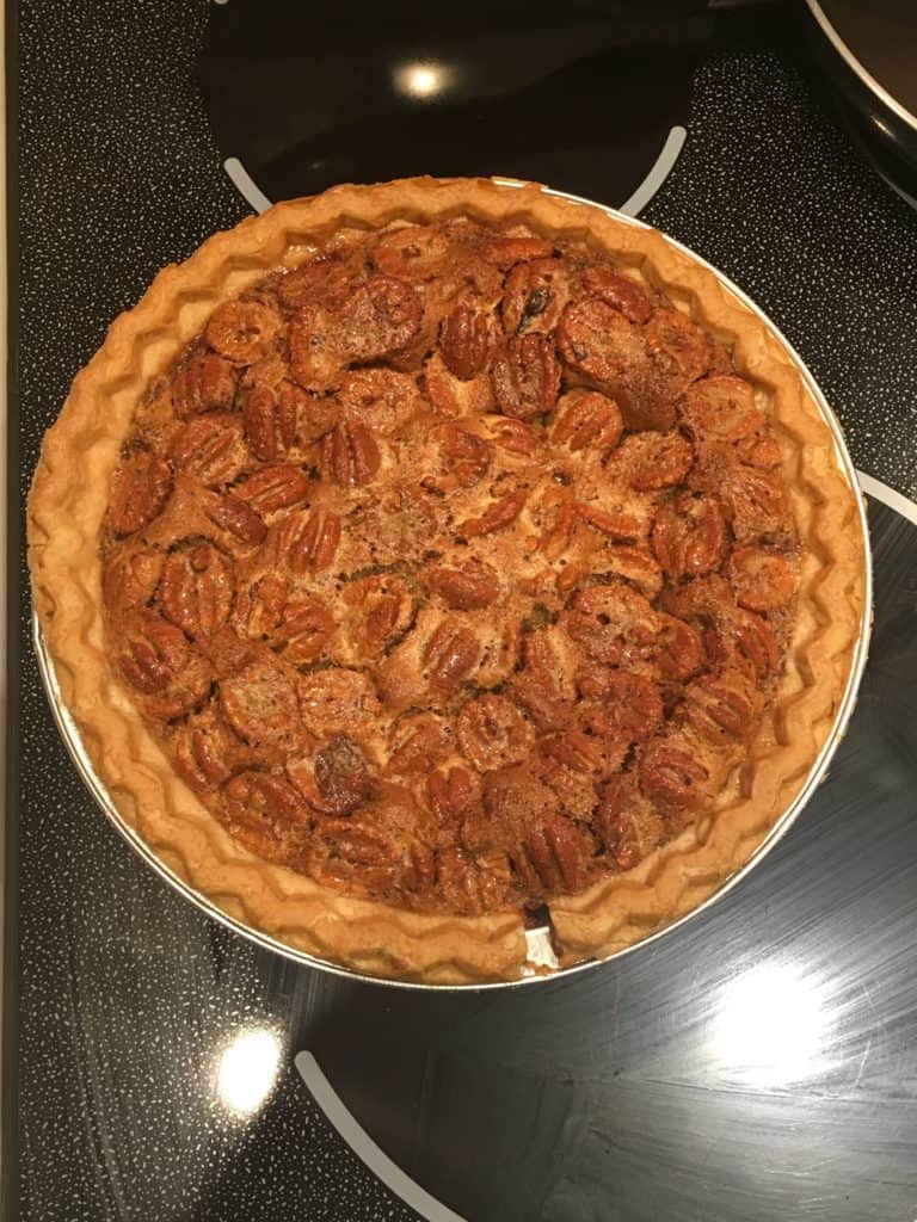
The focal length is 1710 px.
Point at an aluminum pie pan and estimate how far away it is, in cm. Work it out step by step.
Position in the image: (533, 936)
Edges: (197, 906), (863, 539)
Size in the image = sqrt((863 - 197)^2 + (906 - 539)^2) = 760 px
Real size: about 22.5 cm
Distance = focal length * real size / size in the image = 1710 * 22.5 / 760 = 50.6 cm
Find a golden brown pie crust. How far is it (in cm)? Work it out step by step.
Position in the image: (285, 887)
Edges: (41, 471), (829, 728)
Size in the image = sqrt((829 - 41)^2 + (728 - 471)^2) = 829 px
Real size: about 24.4 cm
Distance = focal length * real size / size in the image = 1710 * 24.4 / 829 = 50.3 cm
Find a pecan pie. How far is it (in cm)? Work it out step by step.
Position in the image: (445, 576)
Edges: (48, 449), (836, 699)
Size in the image = sqrt((836 - 48)^2 + (699 - 449)^2) = 827 px
Real size: about 24.5 cm
Distance = focal length * real size / size in the image = 1710 * 24.5 / 827 = 50.7 cm
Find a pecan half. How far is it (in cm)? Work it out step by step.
Position in the image: (162, 666)
Edges: (133, 616), (189, 710)
Size in the image = sqrt((189 - 133)^2 + (710 - 616)^2) = 109 px
Real size: about 3.2 cm
Distance = focal length * real size / size in the image = 1710 * 3.2 / 109 = 50.2 cm
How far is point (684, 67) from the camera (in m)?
0.624
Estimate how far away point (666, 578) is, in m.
0.510
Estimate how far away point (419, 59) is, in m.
0.628
